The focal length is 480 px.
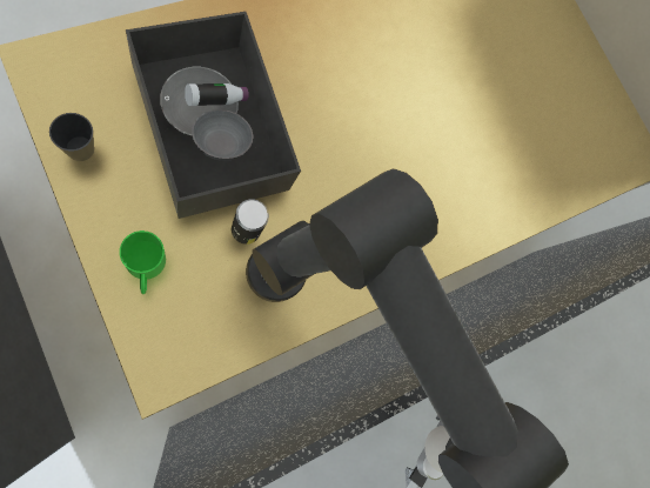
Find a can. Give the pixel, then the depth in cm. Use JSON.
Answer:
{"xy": [249, 221], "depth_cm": 94.0}

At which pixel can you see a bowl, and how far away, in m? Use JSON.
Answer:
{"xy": [222, 134], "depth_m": 1.038}

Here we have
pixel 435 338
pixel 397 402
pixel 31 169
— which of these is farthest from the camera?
pixel 31 169

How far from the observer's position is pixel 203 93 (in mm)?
990

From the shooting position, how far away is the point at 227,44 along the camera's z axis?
3.688 ft

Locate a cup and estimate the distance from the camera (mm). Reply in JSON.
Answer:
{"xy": [73, 135], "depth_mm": 991}

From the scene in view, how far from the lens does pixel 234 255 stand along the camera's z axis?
103.9 centimetres

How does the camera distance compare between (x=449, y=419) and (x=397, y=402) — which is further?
(x=397, y=402)

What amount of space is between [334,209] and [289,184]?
21.59 inches

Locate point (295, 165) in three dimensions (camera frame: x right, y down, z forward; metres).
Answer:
(-0.062, -0.163, 0.999)

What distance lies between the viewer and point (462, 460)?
568mm

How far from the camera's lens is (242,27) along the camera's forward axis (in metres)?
1.080

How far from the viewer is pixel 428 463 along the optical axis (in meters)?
0.732

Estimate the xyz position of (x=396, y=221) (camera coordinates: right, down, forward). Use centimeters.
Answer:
(7.6, -2.4, 52.2)

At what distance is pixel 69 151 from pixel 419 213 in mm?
730

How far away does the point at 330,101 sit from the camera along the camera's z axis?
119.1 cm

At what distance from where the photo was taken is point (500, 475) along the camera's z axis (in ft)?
1.809

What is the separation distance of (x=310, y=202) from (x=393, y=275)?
23.79 inches

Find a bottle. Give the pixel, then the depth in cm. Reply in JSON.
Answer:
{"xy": [214, 94], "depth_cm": 100.4}

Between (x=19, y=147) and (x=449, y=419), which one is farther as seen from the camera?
(x=19, y=147)

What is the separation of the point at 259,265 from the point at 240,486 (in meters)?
0.390
